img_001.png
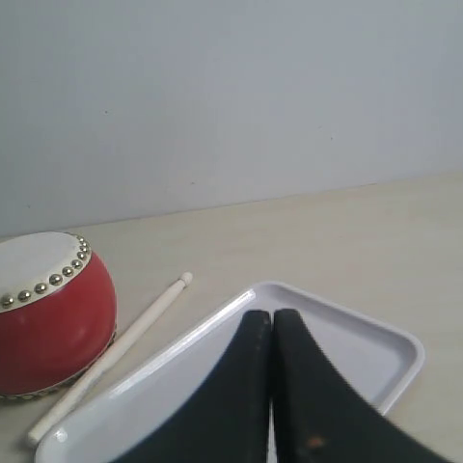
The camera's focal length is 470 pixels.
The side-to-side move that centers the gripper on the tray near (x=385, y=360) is 3.8 in right.
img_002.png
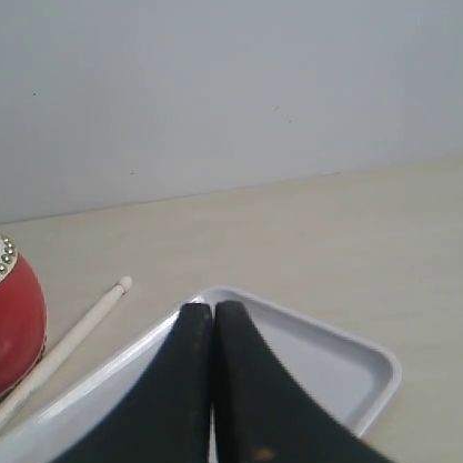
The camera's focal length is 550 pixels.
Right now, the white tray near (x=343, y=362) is 12.3 in from the gripper tips.
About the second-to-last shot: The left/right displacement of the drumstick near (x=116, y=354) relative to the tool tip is 5.4 in left.
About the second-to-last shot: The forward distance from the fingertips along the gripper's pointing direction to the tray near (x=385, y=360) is 8.7 in.
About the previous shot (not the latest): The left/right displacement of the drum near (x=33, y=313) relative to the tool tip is 7.2 in left.
